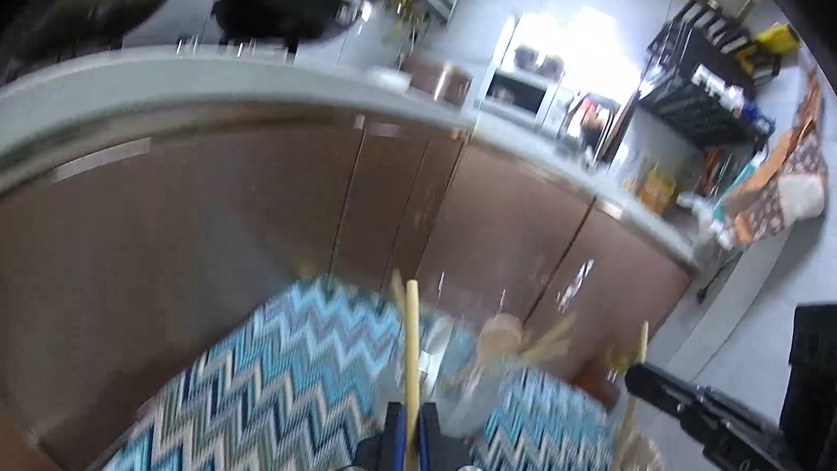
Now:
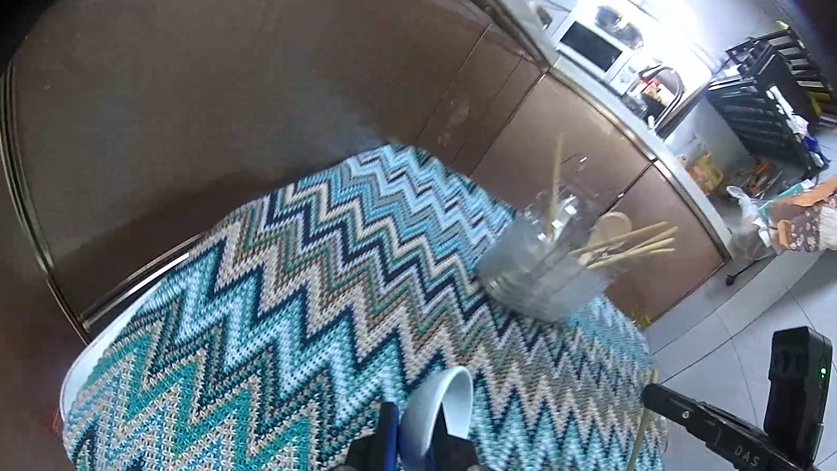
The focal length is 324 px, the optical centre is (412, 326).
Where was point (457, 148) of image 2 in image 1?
[387, 251]
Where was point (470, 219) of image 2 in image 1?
[376, 348]
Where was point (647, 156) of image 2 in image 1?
[586, 198]
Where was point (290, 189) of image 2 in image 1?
[202, 361]
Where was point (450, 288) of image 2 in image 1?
[341, 436]
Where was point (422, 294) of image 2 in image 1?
[311, 448]
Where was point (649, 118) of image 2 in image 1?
[586, 151]
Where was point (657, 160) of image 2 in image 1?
[598, 199]
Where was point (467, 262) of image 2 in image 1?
[363, 402]
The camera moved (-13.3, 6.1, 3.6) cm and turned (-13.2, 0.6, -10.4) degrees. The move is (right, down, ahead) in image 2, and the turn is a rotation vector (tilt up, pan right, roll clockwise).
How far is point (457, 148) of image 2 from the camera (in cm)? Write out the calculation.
Same point in image 1: (387, 251)
Lens distortion: too large to triangulate
Estimated depth: about 72.1 cm
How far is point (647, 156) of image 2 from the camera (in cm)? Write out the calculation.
Same point in image 1: (586, 198)
Lens distortion: too large to triangulate
Estimated depth: about 70.8 cm
